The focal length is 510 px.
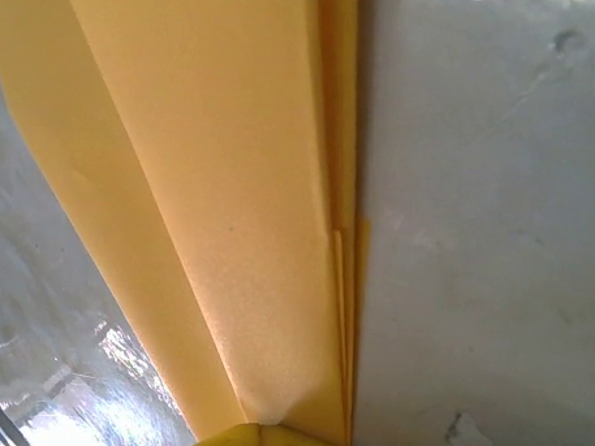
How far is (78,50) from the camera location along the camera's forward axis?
0.085m

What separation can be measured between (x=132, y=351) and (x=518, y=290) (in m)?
0.090

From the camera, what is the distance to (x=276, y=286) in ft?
0.236

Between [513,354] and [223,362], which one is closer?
[513,354]

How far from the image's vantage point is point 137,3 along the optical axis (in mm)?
70

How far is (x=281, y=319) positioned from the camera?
0.242 feet

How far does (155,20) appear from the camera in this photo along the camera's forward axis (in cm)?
6.9

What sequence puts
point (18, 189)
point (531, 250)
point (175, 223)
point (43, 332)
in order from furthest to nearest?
point (43, 332)
point (18, 189)
point (175, 223)
point (531, 250)

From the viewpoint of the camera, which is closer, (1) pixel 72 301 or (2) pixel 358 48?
(2) pixel 358 48

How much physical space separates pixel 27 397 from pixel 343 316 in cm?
17.7

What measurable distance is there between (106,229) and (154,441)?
0.058 metres

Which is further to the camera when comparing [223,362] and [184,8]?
[223,362]

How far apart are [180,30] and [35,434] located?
20.2 centimetres

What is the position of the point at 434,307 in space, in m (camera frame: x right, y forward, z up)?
(0.016, 0.060, -0.010)

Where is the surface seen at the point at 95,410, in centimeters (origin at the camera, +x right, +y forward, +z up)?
(-6.0, 14.5, -5.6)

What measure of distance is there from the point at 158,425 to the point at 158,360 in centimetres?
2.3

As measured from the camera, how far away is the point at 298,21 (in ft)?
0.180

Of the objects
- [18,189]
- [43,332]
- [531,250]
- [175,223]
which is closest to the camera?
[531,250]

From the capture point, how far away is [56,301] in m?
0.137

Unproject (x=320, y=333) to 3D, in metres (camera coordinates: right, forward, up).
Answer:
(0.003, 0.070, -0.015)

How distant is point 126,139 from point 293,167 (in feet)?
0.122

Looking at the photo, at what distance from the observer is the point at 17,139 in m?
0.120

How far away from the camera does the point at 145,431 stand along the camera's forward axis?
12.6cm
